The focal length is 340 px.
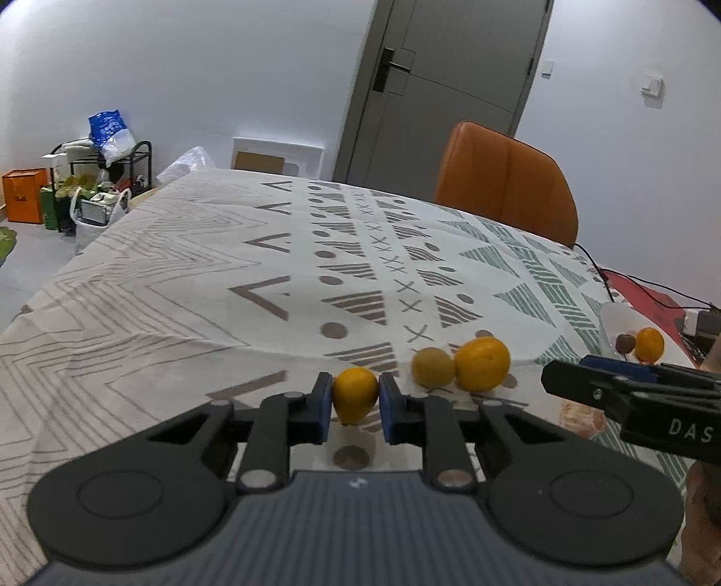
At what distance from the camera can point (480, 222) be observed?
50.9 cm

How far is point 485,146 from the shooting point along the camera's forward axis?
2.324 feet

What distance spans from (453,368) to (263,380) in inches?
4.42

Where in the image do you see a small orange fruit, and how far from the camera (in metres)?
[355,393], 0.130 metres

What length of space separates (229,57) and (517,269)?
5.273 ft

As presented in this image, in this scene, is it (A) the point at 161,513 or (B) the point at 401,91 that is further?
(B) the point at 401,91

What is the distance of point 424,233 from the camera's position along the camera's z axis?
39.3cm

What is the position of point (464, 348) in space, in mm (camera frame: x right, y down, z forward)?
(67, 30, 203)

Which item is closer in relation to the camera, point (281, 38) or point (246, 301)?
point (246, 301)

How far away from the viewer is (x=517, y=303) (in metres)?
0.319

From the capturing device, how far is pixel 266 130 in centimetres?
145.1

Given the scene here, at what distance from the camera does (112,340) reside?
16.4cm

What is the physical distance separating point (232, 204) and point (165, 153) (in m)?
1.532

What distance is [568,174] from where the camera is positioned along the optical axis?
1.149m

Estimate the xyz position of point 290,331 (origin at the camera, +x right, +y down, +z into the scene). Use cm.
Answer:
(-4.3, 1.9, 21.5)

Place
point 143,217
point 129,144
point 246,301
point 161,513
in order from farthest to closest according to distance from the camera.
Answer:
point 129,144
point 143,217
point 246,301
point 161,513

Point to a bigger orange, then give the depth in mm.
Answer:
[482,364], 194 mm

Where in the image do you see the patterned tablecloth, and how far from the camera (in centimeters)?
[180, 289], 21.5 centimeters

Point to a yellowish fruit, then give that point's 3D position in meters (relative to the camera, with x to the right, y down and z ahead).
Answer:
(434,368), at (0.045, 0.040, 0.194)

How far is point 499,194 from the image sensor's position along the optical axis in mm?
776

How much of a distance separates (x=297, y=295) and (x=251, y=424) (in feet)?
0.512
